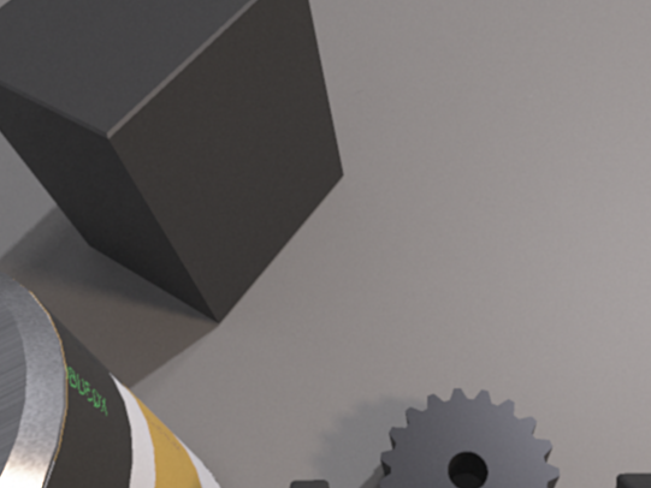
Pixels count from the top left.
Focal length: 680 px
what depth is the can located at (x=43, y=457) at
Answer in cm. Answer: 10.3 cm
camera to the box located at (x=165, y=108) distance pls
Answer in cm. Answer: 17.4 cm
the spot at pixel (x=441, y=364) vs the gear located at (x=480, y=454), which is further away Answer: The spot at pixel (x=441, y=364)
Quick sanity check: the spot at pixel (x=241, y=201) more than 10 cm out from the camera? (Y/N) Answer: Y
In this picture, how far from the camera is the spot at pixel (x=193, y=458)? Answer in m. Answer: 0.182 m
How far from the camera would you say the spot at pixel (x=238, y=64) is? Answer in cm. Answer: 19.0 cm
